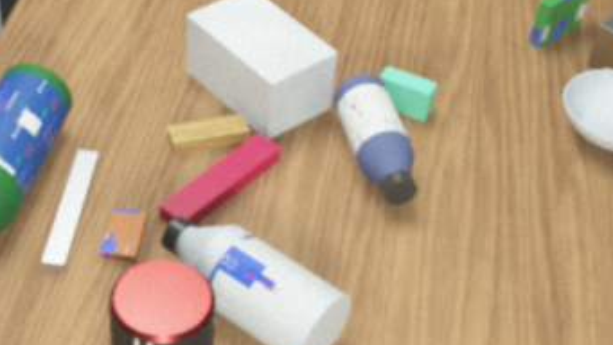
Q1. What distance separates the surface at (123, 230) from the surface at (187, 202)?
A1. 6cm.

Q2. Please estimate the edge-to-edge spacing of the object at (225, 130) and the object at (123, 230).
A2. 8cm.

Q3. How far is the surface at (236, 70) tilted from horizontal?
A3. 90 deg.

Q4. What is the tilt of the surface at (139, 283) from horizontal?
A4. 0 deg.

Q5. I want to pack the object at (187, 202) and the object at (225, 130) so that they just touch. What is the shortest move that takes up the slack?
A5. 1cm.

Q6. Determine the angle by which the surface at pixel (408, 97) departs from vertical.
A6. 1 deg.

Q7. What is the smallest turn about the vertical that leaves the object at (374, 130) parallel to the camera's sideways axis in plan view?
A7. 76 deg.

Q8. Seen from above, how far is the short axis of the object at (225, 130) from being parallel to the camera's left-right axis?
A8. 66 deg.

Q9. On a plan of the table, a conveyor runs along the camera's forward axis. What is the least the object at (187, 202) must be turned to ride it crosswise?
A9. 51 deg.

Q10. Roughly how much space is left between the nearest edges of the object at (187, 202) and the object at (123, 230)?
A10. 1cm.

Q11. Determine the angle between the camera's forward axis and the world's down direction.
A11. 46 deg.

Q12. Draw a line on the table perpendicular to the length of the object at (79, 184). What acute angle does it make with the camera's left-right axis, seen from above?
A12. 0 deg.

